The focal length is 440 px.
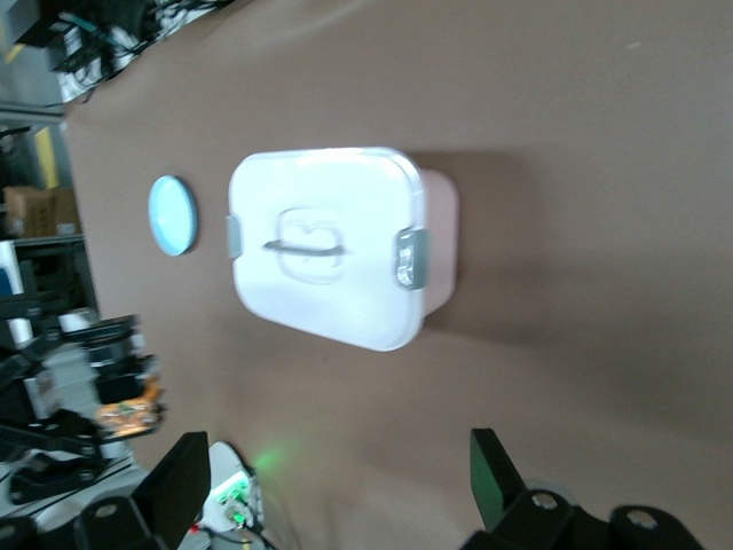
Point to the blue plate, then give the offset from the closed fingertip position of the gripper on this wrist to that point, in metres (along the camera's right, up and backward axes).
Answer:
[172,214], offset (-0.460, 0.208, -0.892)

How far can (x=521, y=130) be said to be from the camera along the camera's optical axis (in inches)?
21.13

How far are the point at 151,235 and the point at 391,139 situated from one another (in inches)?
31.37

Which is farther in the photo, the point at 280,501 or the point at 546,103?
the point at 280,501

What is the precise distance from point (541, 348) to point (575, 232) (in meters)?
0.15

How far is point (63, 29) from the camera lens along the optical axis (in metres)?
1.15

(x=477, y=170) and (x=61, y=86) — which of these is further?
(x=61, y=86)

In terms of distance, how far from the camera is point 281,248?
0.61m

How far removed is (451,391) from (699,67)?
19.08 inches

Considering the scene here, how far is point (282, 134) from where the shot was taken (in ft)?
2.60

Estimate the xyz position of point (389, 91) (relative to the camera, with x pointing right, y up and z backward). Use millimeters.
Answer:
(30, 269, -640)

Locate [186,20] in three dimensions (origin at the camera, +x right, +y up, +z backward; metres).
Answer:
(-0.376, 0.528, -0.903)

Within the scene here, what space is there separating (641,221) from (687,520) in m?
0.34

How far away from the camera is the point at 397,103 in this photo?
636 mm

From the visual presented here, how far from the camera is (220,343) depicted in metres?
1.04

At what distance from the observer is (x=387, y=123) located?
0.65 m

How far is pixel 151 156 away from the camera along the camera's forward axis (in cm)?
109.2

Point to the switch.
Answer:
(126,417)

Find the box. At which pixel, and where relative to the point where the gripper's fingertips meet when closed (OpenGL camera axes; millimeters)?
[332,246], offset (-34, 97, -390)

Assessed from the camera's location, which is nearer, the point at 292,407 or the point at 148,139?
the point at 292,407
